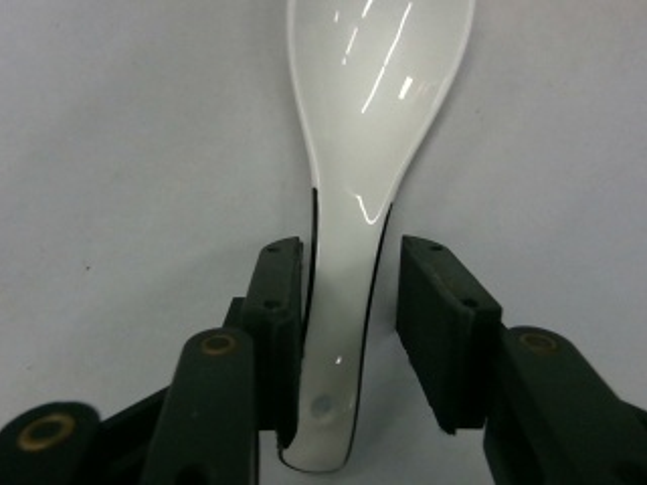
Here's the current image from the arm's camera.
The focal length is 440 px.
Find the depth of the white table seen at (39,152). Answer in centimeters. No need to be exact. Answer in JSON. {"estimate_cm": 11}
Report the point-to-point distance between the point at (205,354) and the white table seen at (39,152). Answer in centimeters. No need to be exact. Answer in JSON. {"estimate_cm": 8}
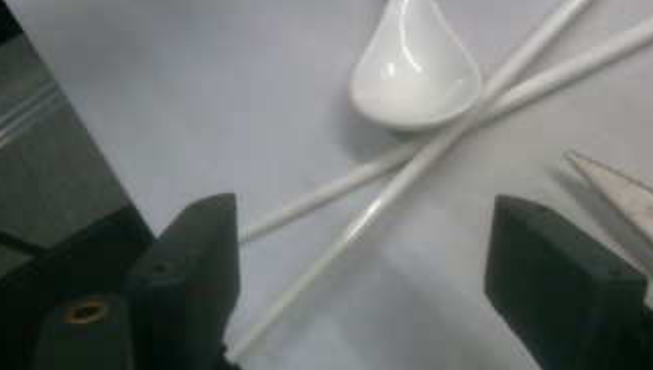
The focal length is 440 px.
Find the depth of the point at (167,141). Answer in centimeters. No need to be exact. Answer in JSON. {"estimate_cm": 17}
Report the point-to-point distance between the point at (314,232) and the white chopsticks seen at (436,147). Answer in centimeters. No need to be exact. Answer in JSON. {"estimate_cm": 5}
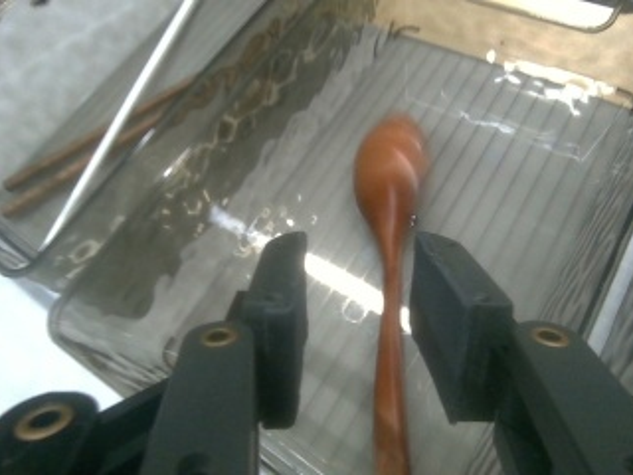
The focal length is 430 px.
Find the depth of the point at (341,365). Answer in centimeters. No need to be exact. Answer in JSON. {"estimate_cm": 20}
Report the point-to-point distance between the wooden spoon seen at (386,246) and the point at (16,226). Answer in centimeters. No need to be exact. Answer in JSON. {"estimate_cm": 23}
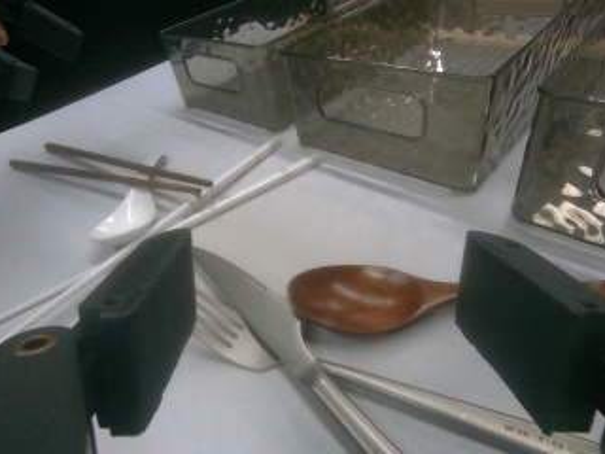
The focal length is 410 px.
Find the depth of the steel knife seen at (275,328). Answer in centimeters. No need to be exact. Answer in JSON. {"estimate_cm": 20}
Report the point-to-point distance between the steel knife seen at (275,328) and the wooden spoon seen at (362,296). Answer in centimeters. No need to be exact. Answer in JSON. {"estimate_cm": 4}
